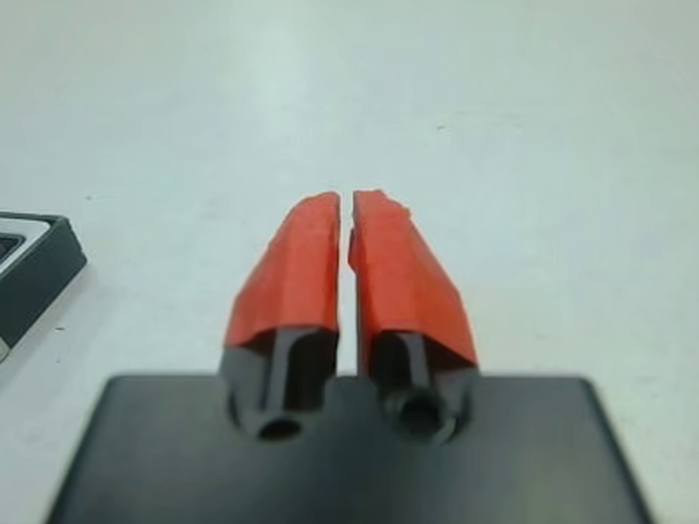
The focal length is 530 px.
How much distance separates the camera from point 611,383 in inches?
5.40

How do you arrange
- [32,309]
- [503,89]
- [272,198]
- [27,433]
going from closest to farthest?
1. [27,433]
2. [32,309]
3. [272,198]
4. [503,89]

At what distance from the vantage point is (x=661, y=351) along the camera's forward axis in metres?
0.145

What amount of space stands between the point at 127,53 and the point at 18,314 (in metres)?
0.319

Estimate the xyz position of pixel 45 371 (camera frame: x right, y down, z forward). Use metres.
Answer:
(-0.089, 0.032, 0.153)

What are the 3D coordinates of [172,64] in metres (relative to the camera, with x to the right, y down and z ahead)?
(-0.131, -0.146, 0.386)

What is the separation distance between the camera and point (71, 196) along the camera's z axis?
9.20 inches

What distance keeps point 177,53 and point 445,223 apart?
1.003 feet

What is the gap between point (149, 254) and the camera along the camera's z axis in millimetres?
195

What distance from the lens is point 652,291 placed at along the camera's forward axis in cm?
16.4

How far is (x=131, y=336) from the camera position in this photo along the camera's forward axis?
0.162 metres

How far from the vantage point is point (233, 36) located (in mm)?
435

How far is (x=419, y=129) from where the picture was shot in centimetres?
26.8

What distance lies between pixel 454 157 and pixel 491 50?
164mm

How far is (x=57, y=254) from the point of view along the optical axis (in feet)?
0.585

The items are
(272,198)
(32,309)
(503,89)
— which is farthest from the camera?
(503,89)

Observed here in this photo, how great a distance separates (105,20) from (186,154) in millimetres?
345

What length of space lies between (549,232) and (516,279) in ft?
0.105

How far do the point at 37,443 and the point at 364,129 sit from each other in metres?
0.200

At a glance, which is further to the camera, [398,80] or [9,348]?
[398,80]

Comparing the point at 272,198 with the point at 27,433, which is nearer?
the point at 27,433

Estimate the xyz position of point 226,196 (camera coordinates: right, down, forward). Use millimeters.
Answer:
(-53, -28, 226)

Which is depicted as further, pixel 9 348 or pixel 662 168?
pixel 662 168
